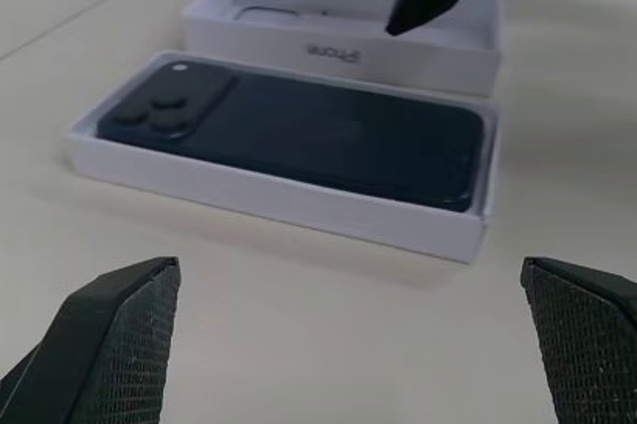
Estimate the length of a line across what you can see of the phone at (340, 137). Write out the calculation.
Actual size ≈ 15.9 cm
Edge pixels: (125, 99), (478, 162)
Apparent size = √((478 - 125)² + (162 - 99)²) = 359 px
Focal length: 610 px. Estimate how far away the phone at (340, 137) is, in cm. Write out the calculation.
Depth = focal length × actual size / apparent size = 610 × 15.9 / 359 = 27.0 cm
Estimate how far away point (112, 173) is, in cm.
26.2
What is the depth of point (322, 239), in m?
0.24
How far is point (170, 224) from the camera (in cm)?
24.5
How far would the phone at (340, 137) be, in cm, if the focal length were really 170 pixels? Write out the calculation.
Depth = focal length × actual size / apparent size = 170 × 15.9 / 359 = 7.5 cm
